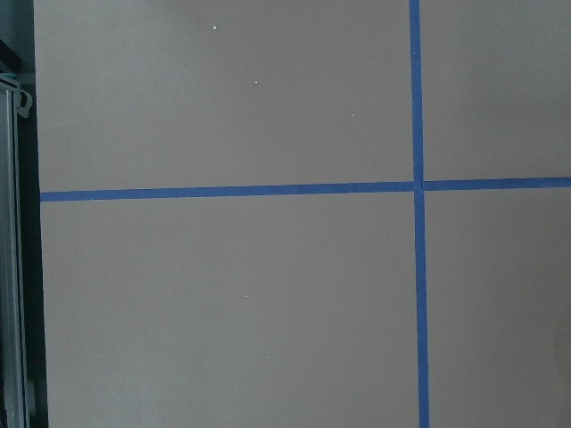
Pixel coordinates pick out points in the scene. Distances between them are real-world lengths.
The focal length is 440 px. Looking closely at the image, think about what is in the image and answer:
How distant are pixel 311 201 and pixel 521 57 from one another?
9.73 inches

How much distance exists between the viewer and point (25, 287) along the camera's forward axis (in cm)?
49.3

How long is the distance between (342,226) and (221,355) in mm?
178

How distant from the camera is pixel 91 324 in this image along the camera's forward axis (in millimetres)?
449

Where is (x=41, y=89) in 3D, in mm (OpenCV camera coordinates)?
(-298, -131, 456)

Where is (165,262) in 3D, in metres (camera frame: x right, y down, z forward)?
(-0.163, 0.050, 0.445)

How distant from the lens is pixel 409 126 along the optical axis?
0.43 metres

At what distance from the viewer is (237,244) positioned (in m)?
0.44

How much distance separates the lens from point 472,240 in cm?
42.1

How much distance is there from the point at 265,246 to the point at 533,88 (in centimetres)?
30.4

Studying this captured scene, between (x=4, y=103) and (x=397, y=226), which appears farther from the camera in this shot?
(x=4, y=103)

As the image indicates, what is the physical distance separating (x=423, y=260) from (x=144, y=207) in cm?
28.6

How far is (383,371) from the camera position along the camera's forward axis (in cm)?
42.5

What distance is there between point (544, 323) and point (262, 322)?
273mm

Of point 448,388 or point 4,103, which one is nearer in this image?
point 448,388

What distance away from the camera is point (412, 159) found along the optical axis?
1.402 ft

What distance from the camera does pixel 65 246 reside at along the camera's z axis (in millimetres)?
452

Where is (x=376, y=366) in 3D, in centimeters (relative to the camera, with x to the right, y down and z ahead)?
(5.0, 14.9, 42.6)

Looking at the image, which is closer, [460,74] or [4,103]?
[460,74]

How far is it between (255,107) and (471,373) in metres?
0.34

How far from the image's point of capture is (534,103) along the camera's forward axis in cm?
42.0
